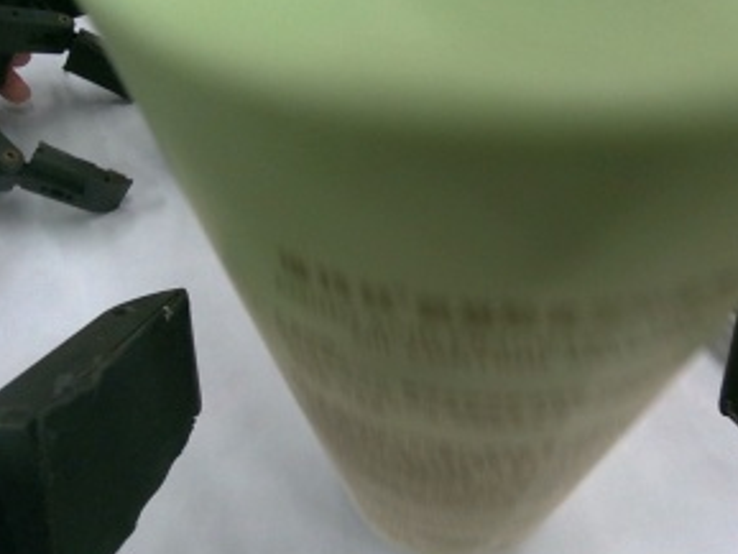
Check if the surface at x=598, y=516 is closer to camera than the surface at x=128, y=287. Yes or no?
Answer: yes
how far away is the surface at x=47, y=284 from the camera in this shot
(in mm) Number only.
Answer: 256
which one closer to camera, the surface at x=11, y=213 or the surface at x=573, y=511?
Answer: surface at x=573, y=511
